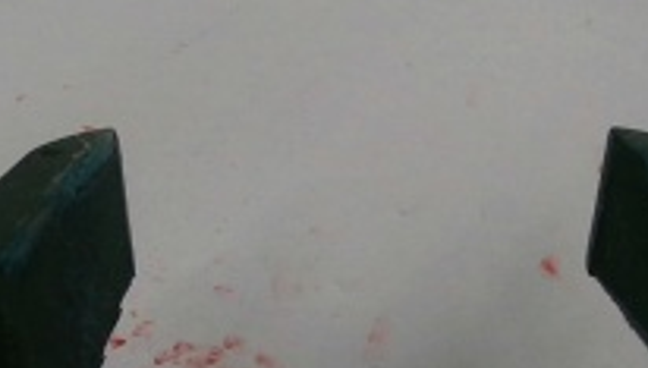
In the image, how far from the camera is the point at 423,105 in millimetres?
186

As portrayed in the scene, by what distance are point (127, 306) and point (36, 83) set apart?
0.316 ft

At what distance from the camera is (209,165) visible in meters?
0.19

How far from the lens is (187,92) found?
20.8 centimetres

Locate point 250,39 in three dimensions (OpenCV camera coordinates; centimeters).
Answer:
(-2.3, -4.5, 21.6)

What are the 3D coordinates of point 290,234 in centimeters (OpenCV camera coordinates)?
(-0.8, 1.3, 17.1)

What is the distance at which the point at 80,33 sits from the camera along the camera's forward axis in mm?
235

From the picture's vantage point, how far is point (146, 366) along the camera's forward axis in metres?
0.16

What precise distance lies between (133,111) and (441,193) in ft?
0.32

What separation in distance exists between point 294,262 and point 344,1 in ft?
0.30

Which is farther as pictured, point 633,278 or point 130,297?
point 130,297

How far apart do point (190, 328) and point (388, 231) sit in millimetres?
53

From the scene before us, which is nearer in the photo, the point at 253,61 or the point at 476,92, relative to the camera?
the point at 476,92

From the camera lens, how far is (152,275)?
0.563 ft

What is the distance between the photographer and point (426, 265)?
0.16 m

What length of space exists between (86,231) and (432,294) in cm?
8.5

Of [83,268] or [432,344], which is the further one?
[432,344]

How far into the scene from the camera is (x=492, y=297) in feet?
0.49

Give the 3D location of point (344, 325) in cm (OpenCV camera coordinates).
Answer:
(0.5, 3.2, 15.4)

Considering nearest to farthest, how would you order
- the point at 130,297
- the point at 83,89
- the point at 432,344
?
the point at 432,344, the point at 130,297, the point at 83,89

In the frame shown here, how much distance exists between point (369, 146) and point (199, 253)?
0.05 m

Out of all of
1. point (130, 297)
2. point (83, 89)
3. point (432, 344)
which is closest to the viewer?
point (432, 344)

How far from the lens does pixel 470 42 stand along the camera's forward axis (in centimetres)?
19.6
